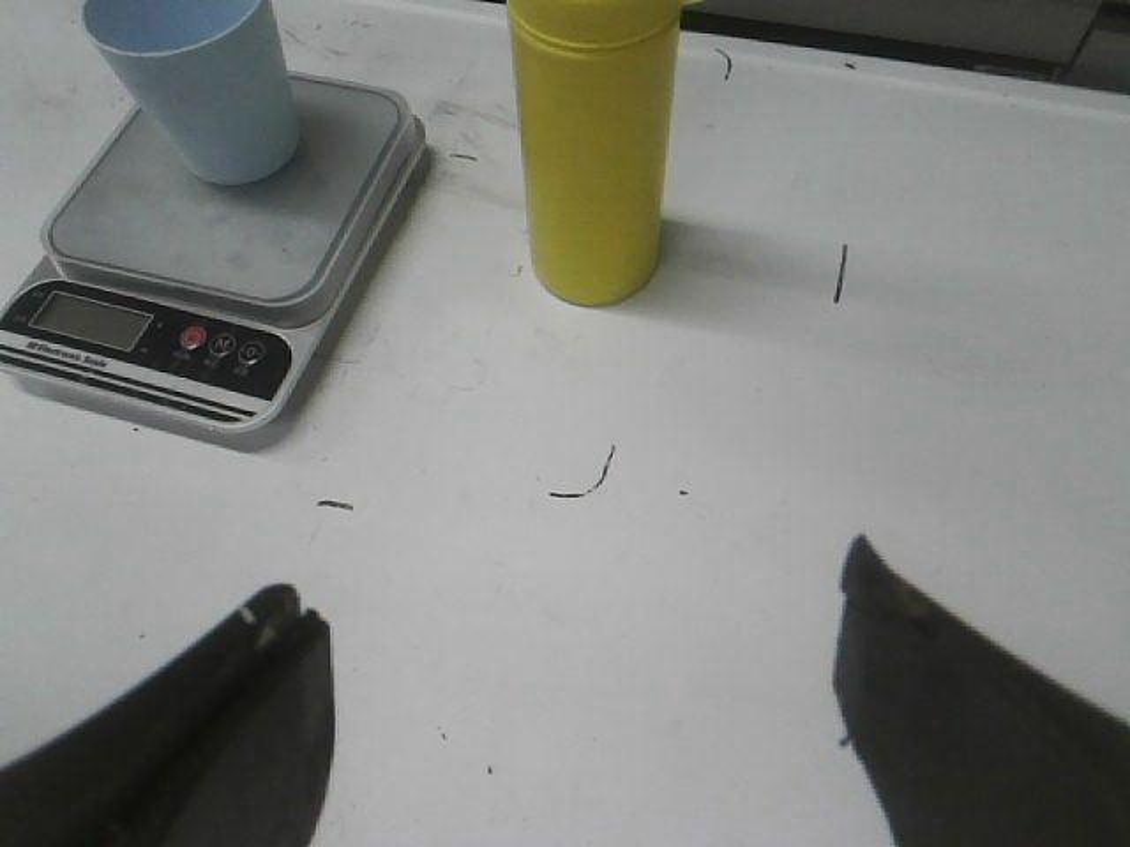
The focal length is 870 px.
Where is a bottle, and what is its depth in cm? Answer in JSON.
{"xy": [594, 60], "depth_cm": 30.6}
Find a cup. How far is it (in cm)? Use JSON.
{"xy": [202, 66], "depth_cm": 34.9}
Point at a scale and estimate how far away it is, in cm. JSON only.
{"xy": [179, 307], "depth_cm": 40.3}
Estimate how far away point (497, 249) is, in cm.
44.6
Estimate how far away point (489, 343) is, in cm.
41.5
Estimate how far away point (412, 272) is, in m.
0.44
